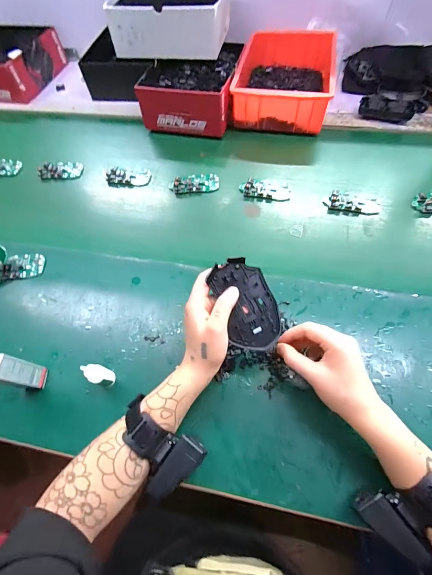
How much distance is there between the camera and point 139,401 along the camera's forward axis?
348 mm

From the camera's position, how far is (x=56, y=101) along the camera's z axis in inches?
29.65

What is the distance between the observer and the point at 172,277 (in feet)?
1.564

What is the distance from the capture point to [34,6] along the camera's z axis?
103.7cm

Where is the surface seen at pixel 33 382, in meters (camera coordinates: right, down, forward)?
(-0.243, 0.126, 0.388)

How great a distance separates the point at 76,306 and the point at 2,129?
78.1 centimetres

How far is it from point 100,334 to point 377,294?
16.60 inches

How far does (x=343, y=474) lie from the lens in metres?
0.333

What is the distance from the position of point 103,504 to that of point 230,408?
0.172 m

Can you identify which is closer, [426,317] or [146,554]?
[146,554]

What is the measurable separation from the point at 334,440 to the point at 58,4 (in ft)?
5.127

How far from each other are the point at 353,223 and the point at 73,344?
0.504 m

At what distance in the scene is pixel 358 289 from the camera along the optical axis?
443mm

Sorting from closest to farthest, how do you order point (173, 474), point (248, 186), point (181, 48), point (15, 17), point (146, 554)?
point (173, 474), point (146, 554), point (248, 186), point (181, 48), point (15, 17)

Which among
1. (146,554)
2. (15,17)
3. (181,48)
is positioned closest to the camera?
(146,554)

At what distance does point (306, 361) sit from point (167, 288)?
240mm

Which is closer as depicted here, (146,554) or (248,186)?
(146,554)

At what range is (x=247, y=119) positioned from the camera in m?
0.626

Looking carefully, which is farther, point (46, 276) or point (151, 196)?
point (151, 196)

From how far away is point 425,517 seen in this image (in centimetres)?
27.7

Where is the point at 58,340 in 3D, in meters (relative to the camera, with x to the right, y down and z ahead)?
(-0.237, 0.080, 0.438)

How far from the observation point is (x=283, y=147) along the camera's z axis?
0.630 m

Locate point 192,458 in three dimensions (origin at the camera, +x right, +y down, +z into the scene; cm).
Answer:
(-2.6, 18.8, 31.9)
